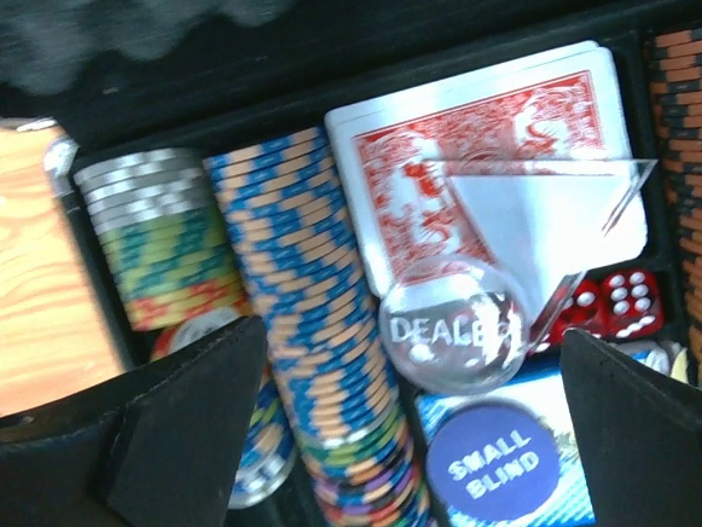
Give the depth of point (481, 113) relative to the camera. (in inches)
Approximately 6.4 in.
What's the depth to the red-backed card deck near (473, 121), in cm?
Approximately 16.3 cm.
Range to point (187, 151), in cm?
Approximately 17.7 cm.
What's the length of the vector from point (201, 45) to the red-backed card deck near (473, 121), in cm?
Approximately 8.5 cm.
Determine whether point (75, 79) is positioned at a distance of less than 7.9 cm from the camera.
No.
